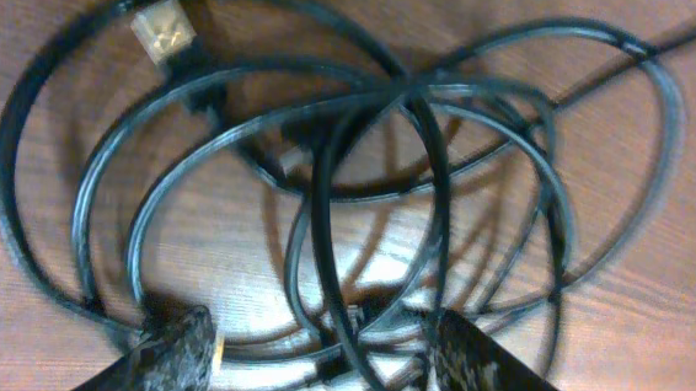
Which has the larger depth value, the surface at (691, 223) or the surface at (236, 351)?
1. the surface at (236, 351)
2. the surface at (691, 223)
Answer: 2.
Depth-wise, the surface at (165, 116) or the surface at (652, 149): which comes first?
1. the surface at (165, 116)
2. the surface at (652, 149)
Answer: 1.
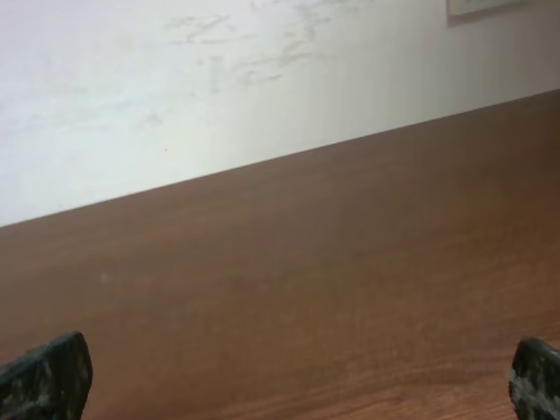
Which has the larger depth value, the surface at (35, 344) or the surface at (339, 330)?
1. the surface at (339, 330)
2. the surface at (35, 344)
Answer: 2.
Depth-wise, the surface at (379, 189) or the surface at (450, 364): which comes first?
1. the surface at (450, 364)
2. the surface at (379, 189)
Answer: 1.
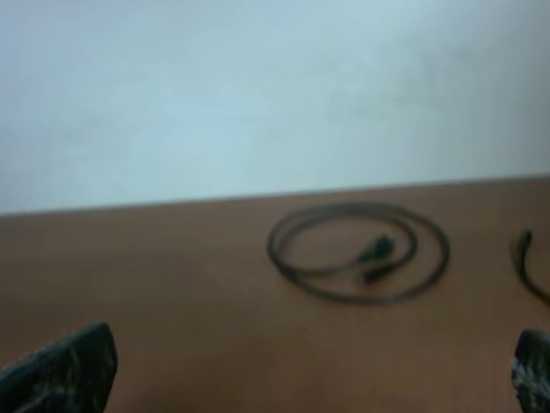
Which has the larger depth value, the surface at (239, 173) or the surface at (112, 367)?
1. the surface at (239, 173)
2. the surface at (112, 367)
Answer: 1.
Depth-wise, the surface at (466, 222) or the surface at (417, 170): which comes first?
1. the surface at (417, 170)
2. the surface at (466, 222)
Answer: 2.
